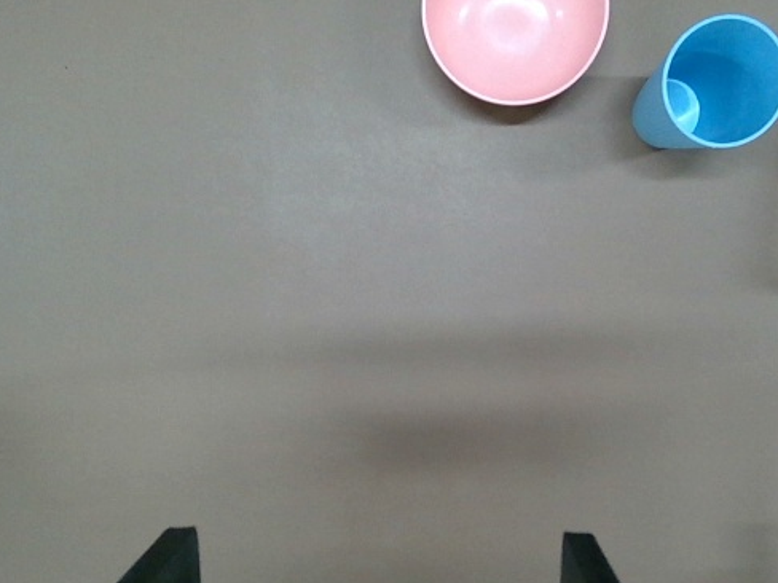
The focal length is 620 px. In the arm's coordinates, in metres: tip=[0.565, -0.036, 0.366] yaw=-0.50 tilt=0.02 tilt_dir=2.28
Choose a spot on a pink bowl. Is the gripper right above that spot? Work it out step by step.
Pink bowl: pixel (515, 7)
Where the gripper would land: (417, 344)
Offset right in the image ≈ 0.081 m
Offset up in the image ≈ 0.267 m
Image right, in the arm's axes = (cos(yaw), sin(yaw)) = (cos(-0.50), sin(-0.50)) = (0.878, -0.479)
Image up, in the arm's axes = (-sin(yaw), cos(yaw)) = (0.479, 0.878)
Move = offset right * image right + offset up * image up = 0.081 * (0.878, -0.479) + 0.267 * (0.479, 0.878) = (0.199, 0.196) m
New position = tip + move = (0.565, -0.036) + (0.199, 0.196) = (0.764, 0.160) m
Length of the move = sqrt(0.199^2 + 0.196^2) = 0.279 m
Lined up (within 0.02 m)? 0.279 >= 0.02, so no
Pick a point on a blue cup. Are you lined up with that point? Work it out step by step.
Blue cup: pixel (718, 91)
Where the gripper would land: (417, 344)
Offset right in the image ≈ 0.233 m
Offset up in the image ≈ 0.196 m
Image right, in the arm's axes = (cos(yaw), sin(yaw)) = (cos(-0.50), sin(-0.50)) = (0.878, -0.479)
Image up, in the arm's axes = (-sin(yaw), cos(yaw)) = (0.479, 0.878)
Move = offset right * image right + offset up * image up = 0.233 * (0.878, -0.479) + 0.196 * (0.479, 0.878) = (0.298, 0.060) m
New position = tip + move = (0.565, -0.036) + (0.298, 0.060) = (0.863, 0.024) m
Length of the move = sqrt(0.298^2 + 0.060^2) = 0.304 m
Lined up (within 0.02 m)? 0.304 >= 0.02, so no
